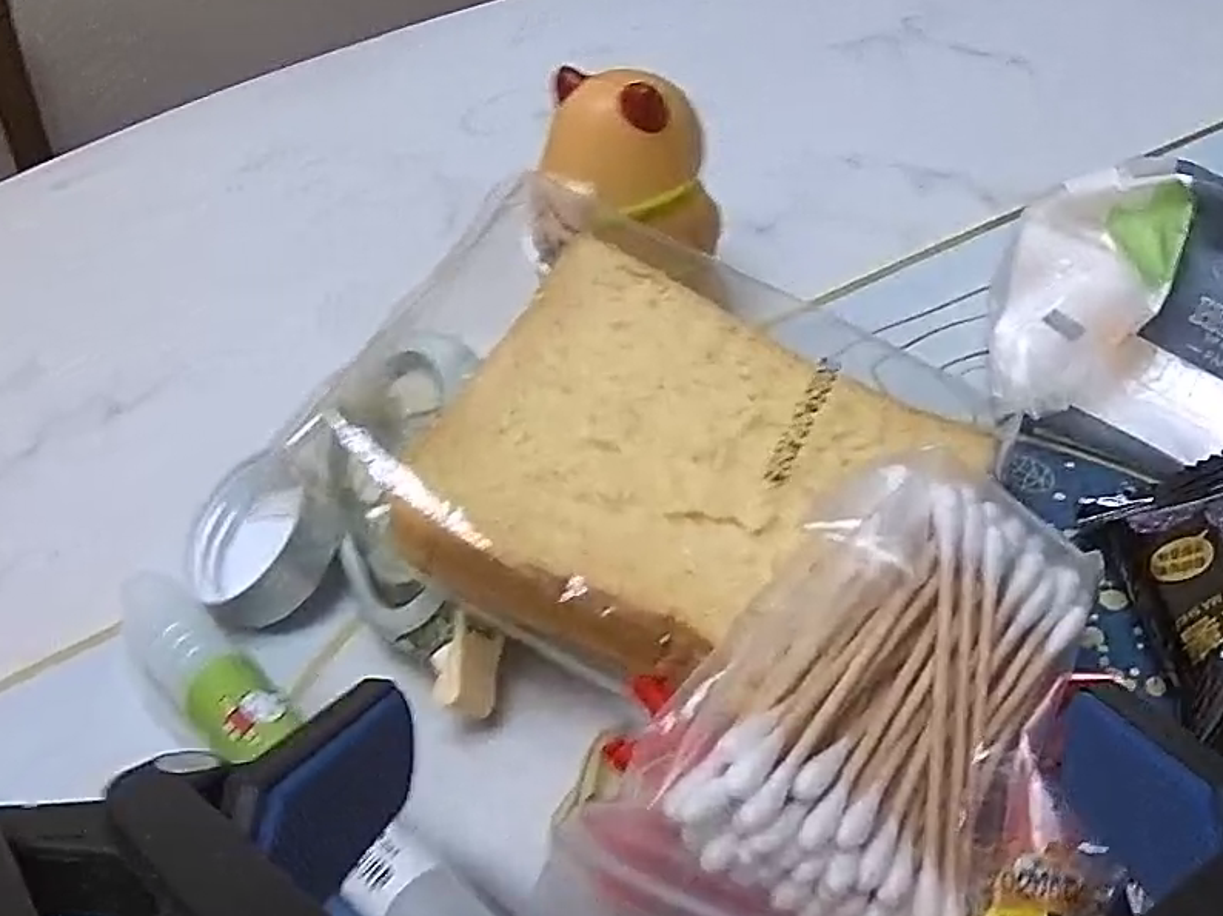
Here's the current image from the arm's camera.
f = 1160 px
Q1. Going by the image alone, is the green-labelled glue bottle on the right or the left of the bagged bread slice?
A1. left

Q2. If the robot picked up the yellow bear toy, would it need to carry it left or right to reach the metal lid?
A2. left

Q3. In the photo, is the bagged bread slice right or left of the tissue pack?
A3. left

